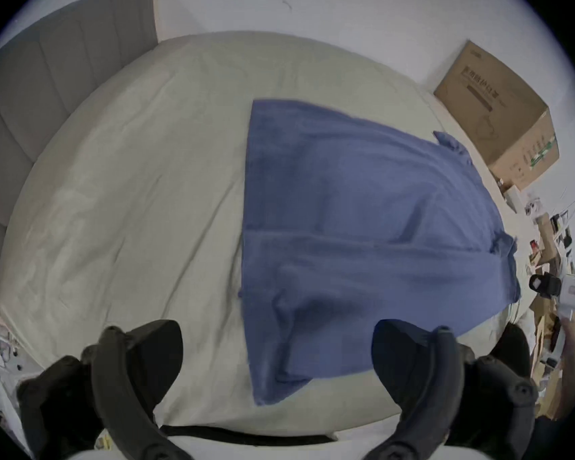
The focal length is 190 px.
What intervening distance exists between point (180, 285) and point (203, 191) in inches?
3.73

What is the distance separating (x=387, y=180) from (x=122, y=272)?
0.332 metres

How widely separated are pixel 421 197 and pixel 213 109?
34.2cm

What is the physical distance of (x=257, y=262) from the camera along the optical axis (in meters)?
0.161

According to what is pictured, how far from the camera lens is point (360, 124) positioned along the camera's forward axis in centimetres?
29.0

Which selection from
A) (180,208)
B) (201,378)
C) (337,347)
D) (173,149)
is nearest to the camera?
(201,378)

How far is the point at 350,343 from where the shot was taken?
14.6cm

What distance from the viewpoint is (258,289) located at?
0.498 feet

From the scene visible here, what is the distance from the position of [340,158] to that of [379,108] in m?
0.251

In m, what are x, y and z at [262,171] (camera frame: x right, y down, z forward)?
(-0.027, -0.064, 0.202)

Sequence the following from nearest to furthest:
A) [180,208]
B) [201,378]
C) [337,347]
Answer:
[201,378] → [337,347] → [180,208]

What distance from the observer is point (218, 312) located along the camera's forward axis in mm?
138

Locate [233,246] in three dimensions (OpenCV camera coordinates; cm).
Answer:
(-4.7, 1.5, 16.3)

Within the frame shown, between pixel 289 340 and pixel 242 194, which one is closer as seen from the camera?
pixel 289 340

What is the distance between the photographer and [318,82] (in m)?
0.333

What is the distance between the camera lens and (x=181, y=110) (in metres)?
0.226

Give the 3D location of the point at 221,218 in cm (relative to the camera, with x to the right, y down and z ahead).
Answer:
(-6.1, -1.1, 17.1)

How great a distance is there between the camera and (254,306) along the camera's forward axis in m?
0.146

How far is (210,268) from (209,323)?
47 millimetres

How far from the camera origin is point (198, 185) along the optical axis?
18.1 centimetres

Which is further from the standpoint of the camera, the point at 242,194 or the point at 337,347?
the point at 242,194

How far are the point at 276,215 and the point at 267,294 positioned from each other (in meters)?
0.074
